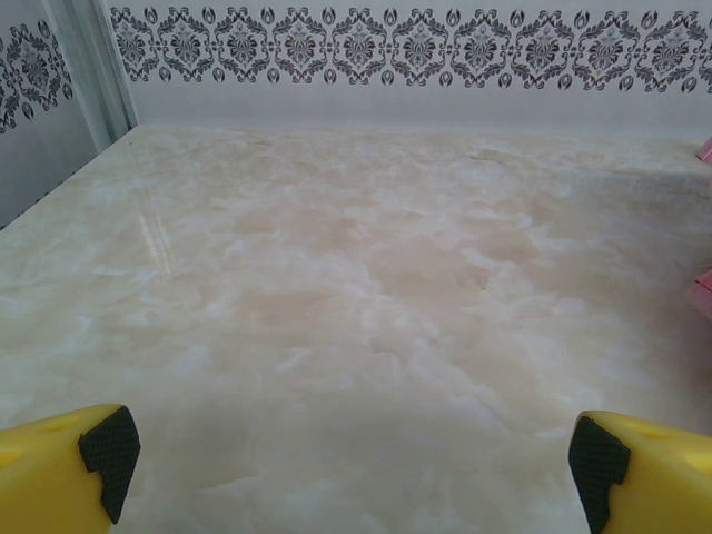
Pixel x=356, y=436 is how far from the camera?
It's roughly 179 millimetres from the lens.
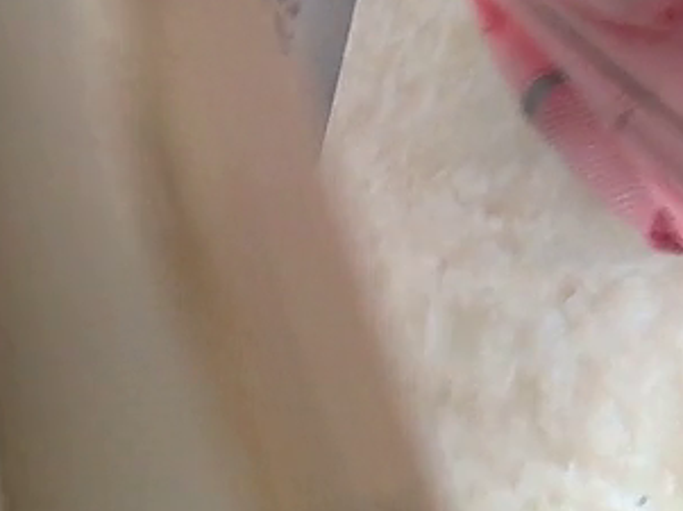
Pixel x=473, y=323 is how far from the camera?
It's roughly 512 millimetres from the lens.
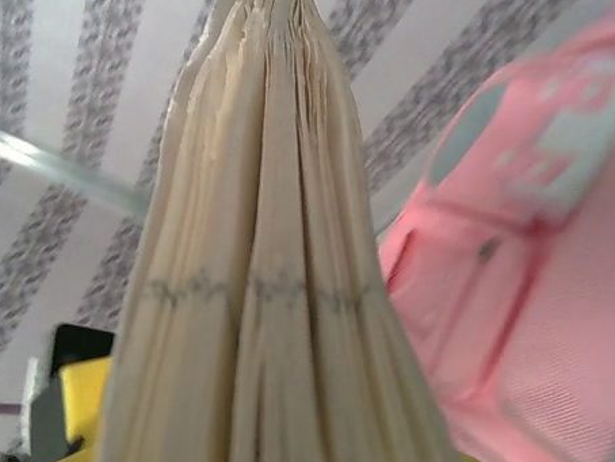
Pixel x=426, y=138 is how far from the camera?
It's roughly 734 millimetres from the lens.
